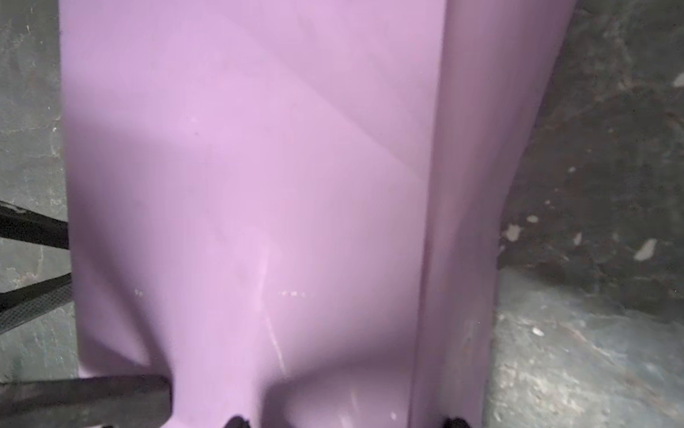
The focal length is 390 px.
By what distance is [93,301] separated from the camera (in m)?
0.13

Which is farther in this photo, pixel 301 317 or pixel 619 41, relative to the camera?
pixel 619 41

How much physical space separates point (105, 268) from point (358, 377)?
0.09 m

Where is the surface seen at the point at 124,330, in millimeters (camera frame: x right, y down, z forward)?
(-69, 34, 124)

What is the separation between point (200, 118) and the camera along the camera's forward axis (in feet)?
0.29

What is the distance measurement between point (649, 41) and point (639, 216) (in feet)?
0.15

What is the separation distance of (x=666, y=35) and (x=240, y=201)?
0.397ft

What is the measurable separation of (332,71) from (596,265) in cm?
10.4

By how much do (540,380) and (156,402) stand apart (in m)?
0.12

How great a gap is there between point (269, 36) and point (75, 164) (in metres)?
0.08

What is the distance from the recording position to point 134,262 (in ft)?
0.37

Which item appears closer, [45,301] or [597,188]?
[597,188]

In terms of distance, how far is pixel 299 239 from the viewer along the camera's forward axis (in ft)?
0.27

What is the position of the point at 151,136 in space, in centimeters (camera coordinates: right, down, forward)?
(-4.8, -1.8, 9.8)

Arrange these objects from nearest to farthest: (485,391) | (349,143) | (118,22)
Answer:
(349,143) → (118,22) → (485,391)

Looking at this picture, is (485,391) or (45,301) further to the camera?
(45,301)

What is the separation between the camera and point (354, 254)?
7.5cm

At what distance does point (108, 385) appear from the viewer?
0.351ft

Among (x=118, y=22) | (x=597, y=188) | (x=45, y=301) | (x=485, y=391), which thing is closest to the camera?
(x=118, y=22)

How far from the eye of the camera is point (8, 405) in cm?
9.1

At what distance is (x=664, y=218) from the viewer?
0.362 feet

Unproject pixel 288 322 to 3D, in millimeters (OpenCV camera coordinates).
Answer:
(-12, 23, 88)

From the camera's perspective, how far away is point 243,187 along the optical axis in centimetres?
8.6
